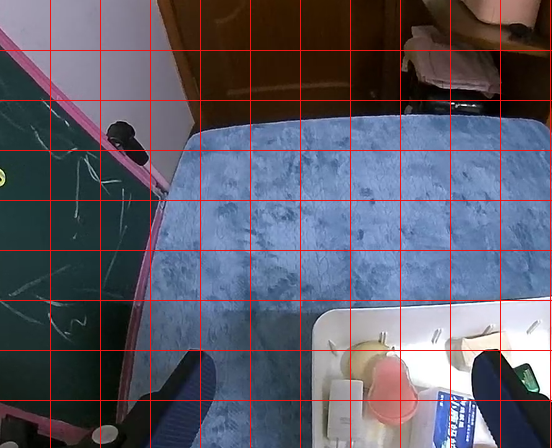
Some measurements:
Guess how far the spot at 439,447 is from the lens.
approximately 10 in
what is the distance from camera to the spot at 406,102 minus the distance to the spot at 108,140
approximately 32 in
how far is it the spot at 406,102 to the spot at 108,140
approximately 48 in
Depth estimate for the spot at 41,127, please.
approximately 20 in
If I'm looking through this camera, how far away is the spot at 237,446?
approximately 13 in
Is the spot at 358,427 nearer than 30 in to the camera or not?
yes
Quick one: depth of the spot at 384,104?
approximately 59 in
